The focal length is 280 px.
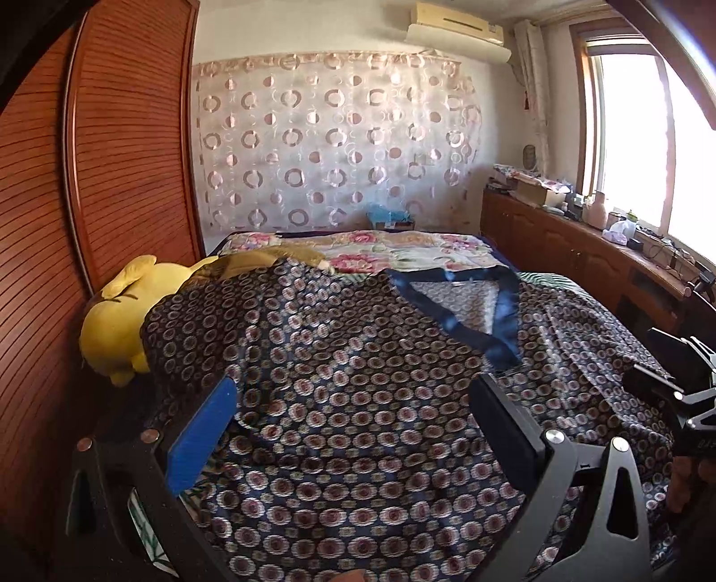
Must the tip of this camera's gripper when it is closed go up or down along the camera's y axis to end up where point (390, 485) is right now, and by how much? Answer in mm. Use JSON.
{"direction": "down", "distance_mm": 91}

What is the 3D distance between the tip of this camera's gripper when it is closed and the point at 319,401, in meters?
0.103

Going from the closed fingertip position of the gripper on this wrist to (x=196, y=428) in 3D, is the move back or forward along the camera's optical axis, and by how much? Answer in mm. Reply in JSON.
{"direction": "back", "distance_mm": 56}

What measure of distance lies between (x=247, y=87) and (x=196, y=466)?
85.91 inches

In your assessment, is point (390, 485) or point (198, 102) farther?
point (198, 102)

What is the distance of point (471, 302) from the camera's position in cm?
36.3

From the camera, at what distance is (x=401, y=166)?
6.049ft

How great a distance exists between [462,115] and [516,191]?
2.325 feet

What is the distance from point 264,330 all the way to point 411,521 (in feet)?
0.638

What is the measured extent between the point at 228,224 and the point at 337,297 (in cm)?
193.2

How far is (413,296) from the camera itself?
367 mm

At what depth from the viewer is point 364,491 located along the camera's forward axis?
15.4 centimetres

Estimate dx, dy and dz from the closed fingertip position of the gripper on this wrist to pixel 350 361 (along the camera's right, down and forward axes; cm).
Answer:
(-0.1, 2.3, 13.1)

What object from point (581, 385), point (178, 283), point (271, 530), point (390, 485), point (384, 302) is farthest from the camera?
point (178, 283)

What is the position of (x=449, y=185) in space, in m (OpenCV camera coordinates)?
(0.757, -0.888, 1.901)

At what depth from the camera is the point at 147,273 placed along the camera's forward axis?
21.80 inches

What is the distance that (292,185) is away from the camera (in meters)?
1.852

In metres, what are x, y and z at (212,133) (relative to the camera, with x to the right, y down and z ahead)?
(-1.011, -1.221, 1.559)

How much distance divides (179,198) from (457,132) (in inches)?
74.36

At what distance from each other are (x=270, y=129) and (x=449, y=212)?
1.487 m

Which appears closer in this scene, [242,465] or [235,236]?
[242,465]

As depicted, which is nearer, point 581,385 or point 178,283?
point 581,385

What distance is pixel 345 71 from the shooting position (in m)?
1.444

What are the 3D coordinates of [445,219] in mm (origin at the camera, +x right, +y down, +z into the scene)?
(752, -645, 2035)

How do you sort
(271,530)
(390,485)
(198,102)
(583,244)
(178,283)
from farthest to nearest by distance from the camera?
1. (198,102)
2. (583,244)
3. (178,283)
4. (390,485)
5. (271,530)

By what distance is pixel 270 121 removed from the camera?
1.590 metres

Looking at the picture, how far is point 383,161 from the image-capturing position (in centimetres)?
182.5
